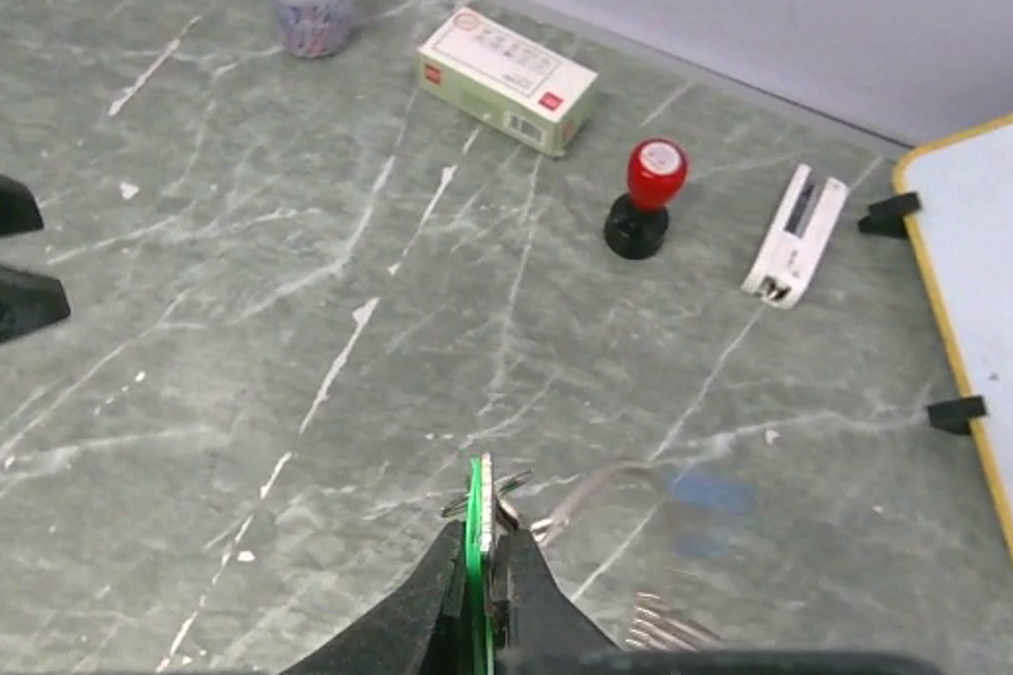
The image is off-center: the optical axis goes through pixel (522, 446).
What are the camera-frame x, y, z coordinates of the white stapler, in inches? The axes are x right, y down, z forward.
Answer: (7.3, -6.0, 19.8)
